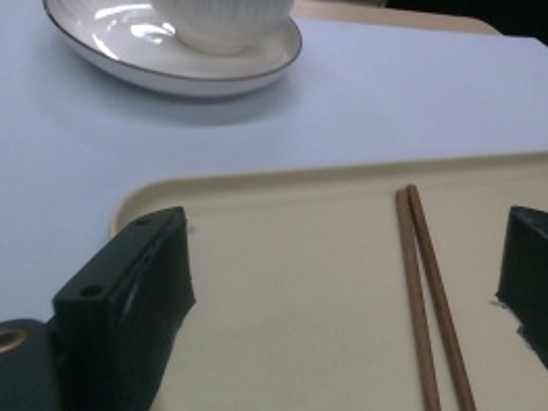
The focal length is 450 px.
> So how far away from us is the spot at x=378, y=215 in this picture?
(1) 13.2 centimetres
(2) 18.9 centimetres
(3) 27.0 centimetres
(3) 27.0 centimetres
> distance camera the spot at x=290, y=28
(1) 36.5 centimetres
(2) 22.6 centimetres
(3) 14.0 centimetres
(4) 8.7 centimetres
(1) 36.5 centimetres
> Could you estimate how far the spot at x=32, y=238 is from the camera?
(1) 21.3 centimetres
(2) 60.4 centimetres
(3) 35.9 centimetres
(1) 21.3 centimetres
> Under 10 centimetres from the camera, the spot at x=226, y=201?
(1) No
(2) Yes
(1) No
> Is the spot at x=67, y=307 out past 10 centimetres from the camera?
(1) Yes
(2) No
(2) No
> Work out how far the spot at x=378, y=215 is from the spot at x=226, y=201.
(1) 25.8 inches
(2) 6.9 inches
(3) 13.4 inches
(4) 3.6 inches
(4) 3.6 inches
